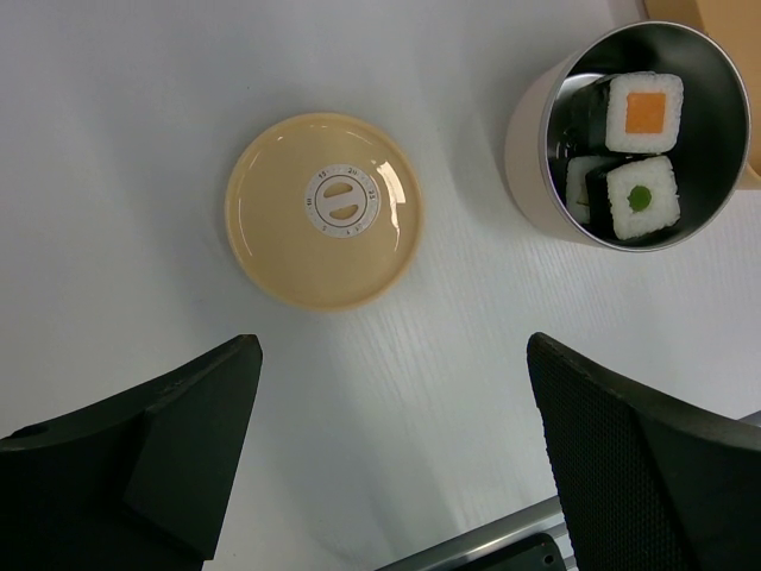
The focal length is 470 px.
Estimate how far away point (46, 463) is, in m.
0.061
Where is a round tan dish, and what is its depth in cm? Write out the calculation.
Location: (324, 208)
Opposite edges: (225, 212), (421, 212)
Apparent size = 421 - 225 = 196 px
Actual size ≈ 11.5 cm
Distance from the camera = focal length × actual size / apparent size = 470 × 11.5 / 196 = 27.6 cm
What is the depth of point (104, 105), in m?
0.258
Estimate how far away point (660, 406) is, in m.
0.086
